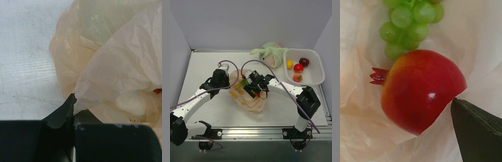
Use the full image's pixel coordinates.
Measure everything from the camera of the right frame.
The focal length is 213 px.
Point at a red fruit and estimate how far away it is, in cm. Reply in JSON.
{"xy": [421, 90], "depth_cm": 15.9}
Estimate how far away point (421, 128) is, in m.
0.17
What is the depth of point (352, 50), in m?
0.21
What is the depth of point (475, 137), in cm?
10.5
